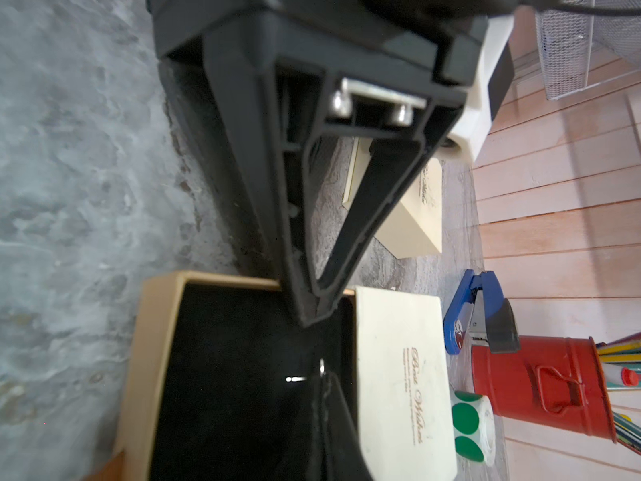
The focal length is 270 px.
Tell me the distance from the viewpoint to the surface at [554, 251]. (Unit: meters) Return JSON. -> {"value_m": 0.461}
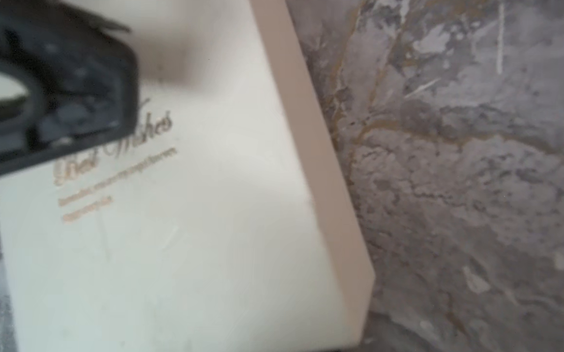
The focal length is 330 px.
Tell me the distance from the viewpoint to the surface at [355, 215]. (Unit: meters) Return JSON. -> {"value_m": 0.096}
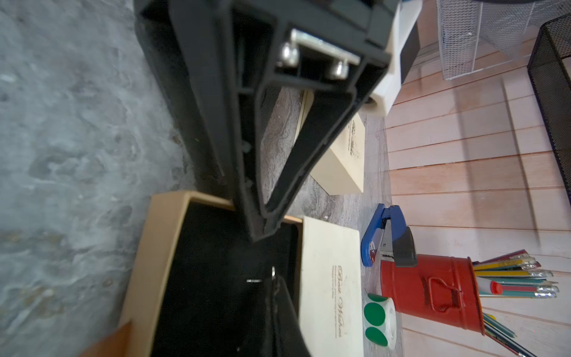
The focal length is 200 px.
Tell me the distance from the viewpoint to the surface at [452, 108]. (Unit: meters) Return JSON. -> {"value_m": 0.499}
